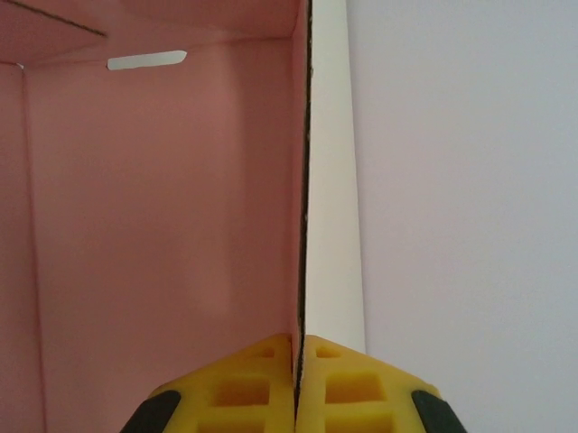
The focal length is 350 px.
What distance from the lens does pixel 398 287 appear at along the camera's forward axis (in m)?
0.525

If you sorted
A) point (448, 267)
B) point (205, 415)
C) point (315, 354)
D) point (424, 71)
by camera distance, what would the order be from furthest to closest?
point (448, 267)
point (424, 71)
point (315, 354)
point (205, 415)

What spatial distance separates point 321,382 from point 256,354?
0.058 ft

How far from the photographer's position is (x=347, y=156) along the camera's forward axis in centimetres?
45.3

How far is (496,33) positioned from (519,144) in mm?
124

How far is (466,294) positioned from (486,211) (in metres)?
0.121

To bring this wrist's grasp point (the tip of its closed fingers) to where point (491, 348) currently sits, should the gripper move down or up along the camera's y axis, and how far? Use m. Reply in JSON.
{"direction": "down", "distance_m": 0.148}

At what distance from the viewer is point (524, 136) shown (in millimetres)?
393

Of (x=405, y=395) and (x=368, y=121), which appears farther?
(x=368, y=121)

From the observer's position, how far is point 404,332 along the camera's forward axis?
0.545 m

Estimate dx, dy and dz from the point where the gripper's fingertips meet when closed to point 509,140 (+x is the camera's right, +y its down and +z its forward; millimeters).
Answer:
(250, -123, 307)

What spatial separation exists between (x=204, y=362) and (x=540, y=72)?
432mm

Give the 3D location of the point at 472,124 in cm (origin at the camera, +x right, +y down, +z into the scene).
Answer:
(21.5, -10.9, 41.4)

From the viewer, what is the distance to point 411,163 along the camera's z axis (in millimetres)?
462

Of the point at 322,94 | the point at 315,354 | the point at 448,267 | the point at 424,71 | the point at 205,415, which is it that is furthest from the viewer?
the point at 448,267

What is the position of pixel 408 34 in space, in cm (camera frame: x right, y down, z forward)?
(14.1, -21.7, 41.8)

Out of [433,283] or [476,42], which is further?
[433,283]

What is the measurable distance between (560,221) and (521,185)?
58 mm

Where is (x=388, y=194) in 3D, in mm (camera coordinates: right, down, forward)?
(137, -30, 490)

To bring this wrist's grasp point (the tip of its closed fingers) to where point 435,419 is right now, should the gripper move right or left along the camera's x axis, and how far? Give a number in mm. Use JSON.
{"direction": "right", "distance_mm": 22}

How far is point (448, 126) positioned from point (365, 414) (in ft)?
1.426

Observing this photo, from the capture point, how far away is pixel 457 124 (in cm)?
42.2

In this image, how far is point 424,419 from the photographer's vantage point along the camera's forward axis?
5.6cm

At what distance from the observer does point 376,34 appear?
43.5cm

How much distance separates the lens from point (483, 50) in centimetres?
38.7

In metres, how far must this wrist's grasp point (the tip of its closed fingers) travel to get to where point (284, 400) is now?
0.032
